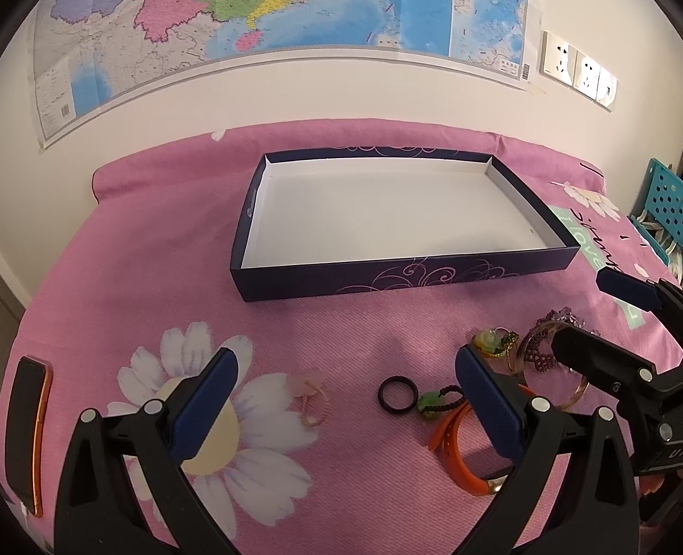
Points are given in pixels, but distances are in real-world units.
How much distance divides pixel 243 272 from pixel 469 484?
0.18 metres

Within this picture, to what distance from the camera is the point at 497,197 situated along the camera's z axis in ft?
0.92

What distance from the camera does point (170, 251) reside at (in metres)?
0.22

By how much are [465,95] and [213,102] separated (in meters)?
0.38

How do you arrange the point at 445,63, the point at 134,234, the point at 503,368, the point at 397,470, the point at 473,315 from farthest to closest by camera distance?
the point at 445,63 > the point at 134,234 > the point at 473,315 > the point at 503,368 > the point at 397,470

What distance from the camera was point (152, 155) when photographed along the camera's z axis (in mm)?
320

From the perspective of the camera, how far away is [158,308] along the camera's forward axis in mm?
173

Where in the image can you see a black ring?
(397,394)

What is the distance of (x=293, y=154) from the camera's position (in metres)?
0.28

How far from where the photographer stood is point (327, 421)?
0.420 ft

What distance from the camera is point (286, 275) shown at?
0.17m

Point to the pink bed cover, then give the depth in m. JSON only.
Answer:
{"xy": [167, 261], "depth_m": 0.207}

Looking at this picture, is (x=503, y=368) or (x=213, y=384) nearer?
(x=213, y=384)

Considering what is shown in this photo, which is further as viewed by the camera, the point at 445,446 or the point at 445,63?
the point at 445,63

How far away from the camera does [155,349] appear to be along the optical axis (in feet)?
0.49

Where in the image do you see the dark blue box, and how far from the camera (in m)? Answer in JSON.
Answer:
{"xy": [401, 277], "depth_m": 0.178}

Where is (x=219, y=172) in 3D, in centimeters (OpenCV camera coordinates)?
(-17.9, -15.3, 34.5)

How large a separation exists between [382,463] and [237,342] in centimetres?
11.1

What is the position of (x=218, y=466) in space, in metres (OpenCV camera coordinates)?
(-0.064, 0.099, 0.105)

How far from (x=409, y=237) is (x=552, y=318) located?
0.14m
